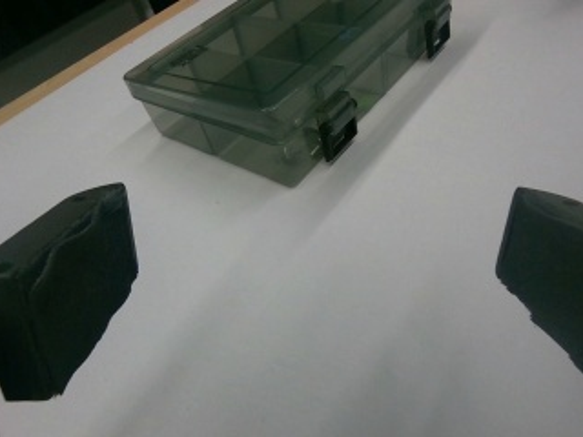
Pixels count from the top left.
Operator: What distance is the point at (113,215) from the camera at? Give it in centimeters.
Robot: In this image, the depth of the point at (113,215) is roughly 8.7 centimetres.
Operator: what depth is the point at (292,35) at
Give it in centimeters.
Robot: Along the camera's viewing axis, the point at (292,35) is 25.9 centimetres out.
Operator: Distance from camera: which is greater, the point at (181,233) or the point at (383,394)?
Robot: Between the point at (181,233) and the point at (383,394), the more distant from the lens is the point at (181,233).
